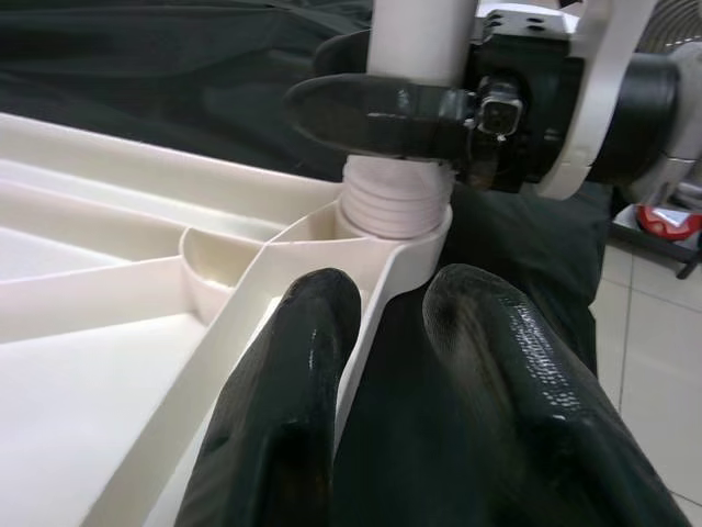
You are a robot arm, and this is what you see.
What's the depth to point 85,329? ~7.1 inches.
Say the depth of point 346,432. ~6.4 inches.
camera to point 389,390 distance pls ~7.0 inches.
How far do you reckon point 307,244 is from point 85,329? ~3.8 inches.
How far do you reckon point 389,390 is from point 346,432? ~1.0 inches.
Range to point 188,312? ~7.4 inches.
